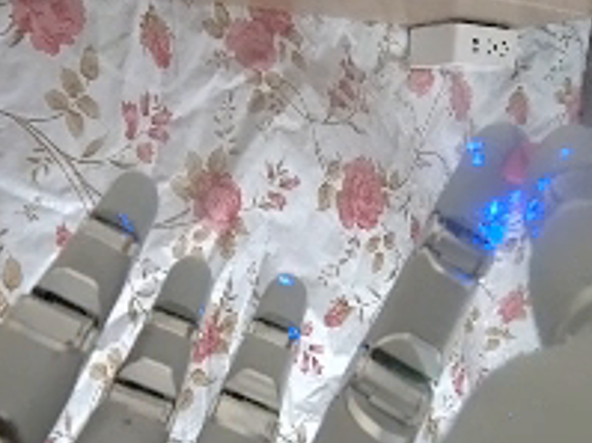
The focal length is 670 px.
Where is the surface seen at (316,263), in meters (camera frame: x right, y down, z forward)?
(0.022, 0.047, 0.747)

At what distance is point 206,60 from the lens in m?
0.67

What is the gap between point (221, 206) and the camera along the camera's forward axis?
670 millimetres

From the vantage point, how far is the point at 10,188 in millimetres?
552

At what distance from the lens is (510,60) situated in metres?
0.94

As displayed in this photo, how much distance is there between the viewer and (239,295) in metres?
0.69

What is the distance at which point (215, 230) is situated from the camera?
665 mm

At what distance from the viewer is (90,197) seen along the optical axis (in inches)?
23.19

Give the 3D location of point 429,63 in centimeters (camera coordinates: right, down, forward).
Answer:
(16.2, -17.1, 86.9)

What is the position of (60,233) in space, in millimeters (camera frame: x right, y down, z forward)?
(-204, 12, 574)

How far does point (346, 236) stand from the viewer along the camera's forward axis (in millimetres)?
776

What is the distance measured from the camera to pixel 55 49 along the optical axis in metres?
0.58
